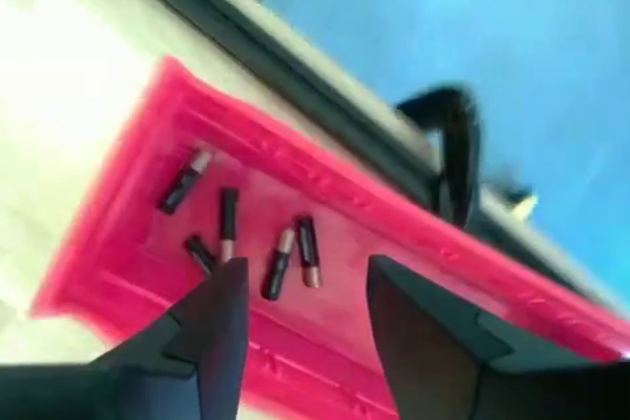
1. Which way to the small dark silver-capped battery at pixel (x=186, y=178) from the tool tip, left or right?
Left
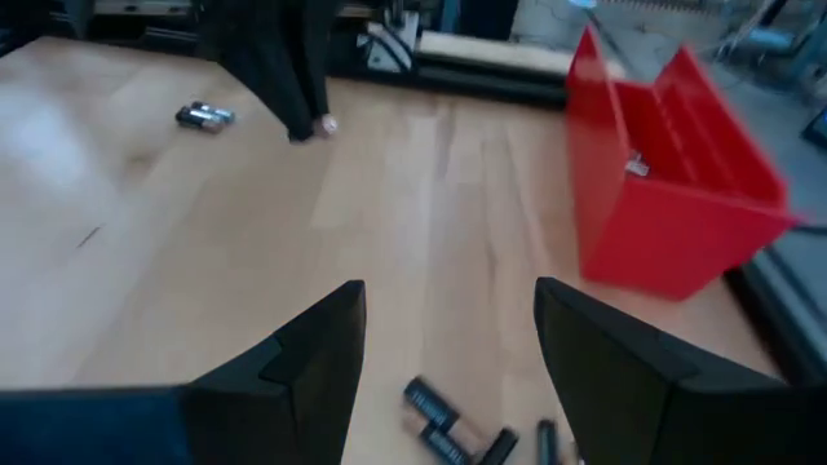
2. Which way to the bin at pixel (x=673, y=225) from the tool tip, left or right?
Right
